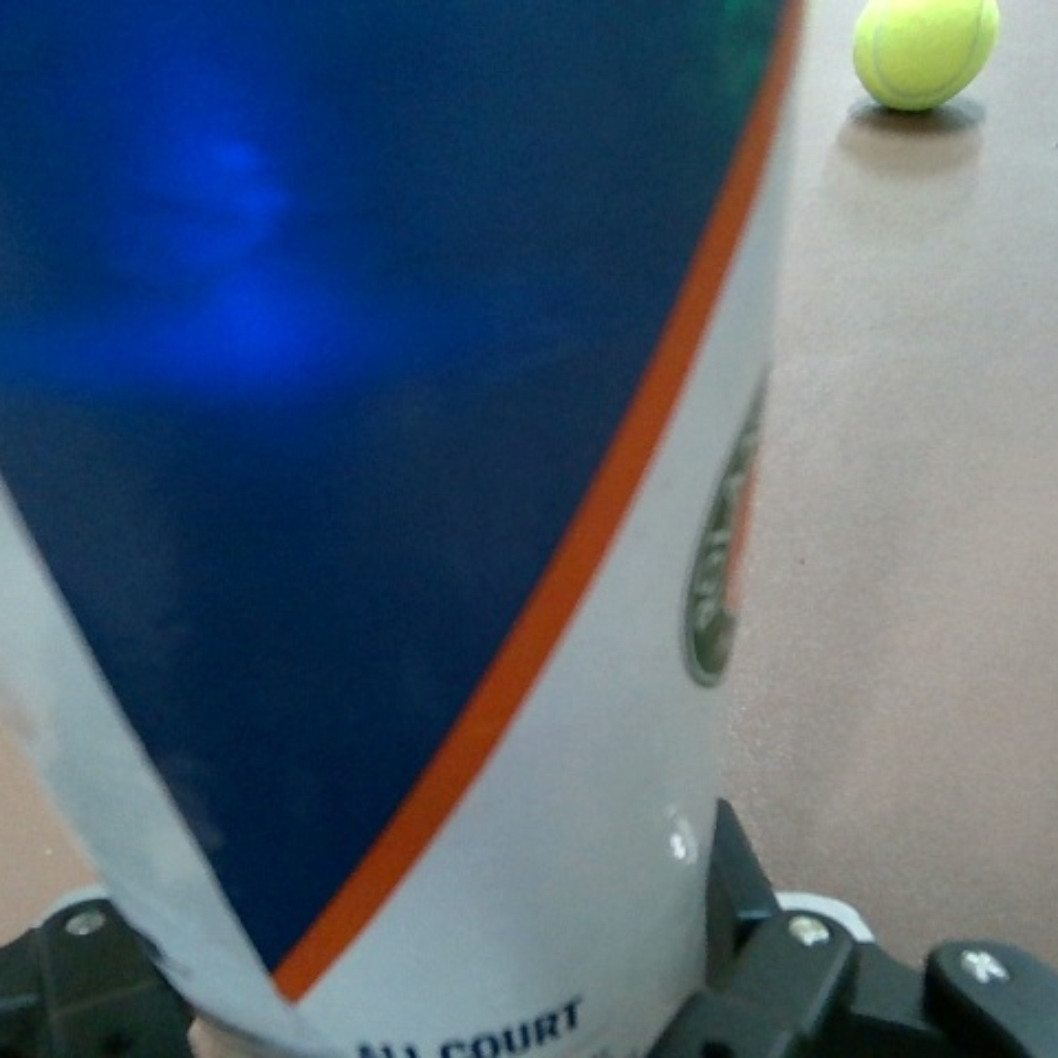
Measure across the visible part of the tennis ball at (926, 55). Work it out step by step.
Real size ≈ 6.5 cm
Edge pixels: (854, 55), (988, 55)
Size in pixels = 988 - 854 = 134 px
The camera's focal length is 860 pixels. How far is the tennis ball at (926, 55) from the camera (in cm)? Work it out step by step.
Distance from the camera = focal length * real size / size in pixels = 860 * 6.5 / 134 = 41.7 cm
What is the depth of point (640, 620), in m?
0.073
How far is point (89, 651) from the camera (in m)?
0.064
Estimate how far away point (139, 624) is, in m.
0.062
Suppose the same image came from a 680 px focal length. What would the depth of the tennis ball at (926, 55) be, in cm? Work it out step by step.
Distance from the camera = focal length * real size / size in pixels = 680 * 6.5 / 134 = 33.0 cm
